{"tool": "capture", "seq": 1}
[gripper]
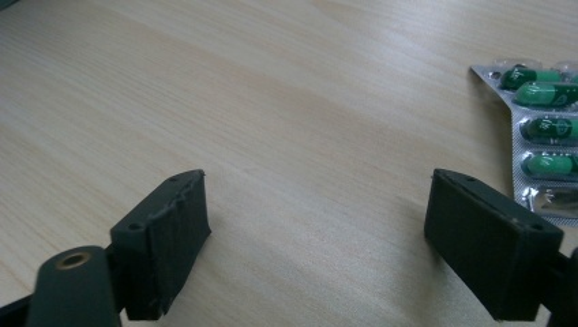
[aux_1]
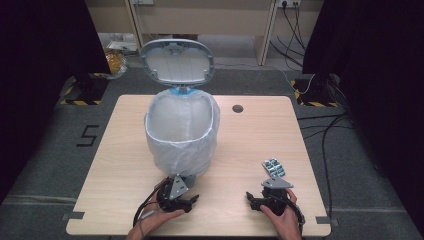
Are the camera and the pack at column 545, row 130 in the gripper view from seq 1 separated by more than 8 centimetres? yes
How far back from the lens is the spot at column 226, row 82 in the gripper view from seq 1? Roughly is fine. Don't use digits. fourteen centimetres
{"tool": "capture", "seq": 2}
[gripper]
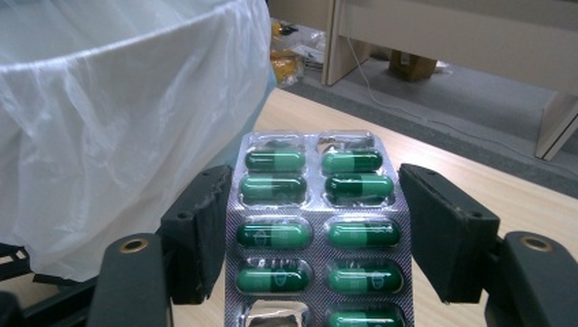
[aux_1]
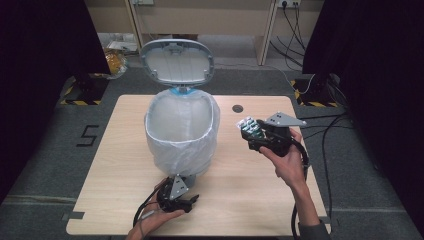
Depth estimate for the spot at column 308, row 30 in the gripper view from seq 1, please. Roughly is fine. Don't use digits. sixteen centimetres
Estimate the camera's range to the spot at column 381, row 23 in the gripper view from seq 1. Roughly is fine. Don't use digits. sixteen centimetres
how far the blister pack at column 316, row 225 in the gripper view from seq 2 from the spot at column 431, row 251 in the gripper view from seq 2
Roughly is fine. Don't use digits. three centimetres
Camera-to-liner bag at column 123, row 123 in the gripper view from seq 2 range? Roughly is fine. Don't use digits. fifteen centimetres
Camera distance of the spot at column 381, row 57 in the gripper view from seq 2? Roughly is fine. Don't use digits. two hundred eight centimetres
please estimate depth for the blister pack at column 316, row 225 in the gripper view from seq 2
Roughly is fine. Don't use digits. eight centimetres
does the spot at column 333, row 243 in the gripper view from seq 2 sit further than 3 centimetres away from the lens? yes
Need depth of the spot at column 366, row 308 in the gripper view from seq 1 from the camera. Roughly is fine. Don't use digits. ten centimetres
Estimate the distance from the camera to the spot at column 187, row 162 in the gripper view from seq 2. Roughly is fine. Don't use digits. eighteen centimetres
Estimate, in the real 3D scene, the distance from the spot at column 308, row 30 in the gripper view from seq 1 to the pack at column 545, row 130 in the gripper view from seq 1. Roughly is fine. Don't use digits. twelve centimetres
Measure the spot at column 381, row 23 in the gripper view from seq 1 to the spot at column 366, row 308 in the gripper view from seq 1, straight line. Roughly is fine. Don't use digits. fourteen centimetres
